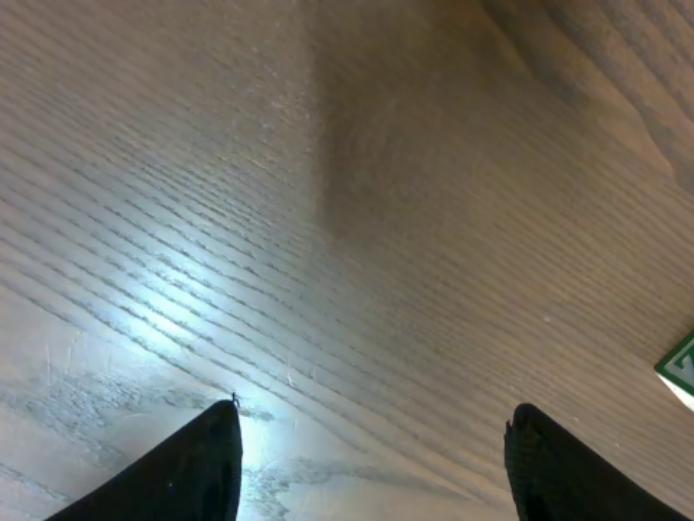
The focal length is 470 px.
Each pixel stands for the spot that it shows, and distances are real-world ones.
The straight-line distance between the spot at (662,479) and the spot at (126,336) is 27.9 cm.
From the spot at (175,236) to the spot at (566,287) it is 17.0 cm.
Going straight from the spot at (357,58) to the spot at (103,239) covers 12.0 cm.
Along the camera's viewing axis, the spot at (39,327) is 19.3 cm out.
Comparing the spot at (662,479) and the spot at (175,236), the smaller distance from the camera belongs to the spot at (175,236).
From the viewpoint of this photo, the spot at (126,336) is 19.7 cm away.
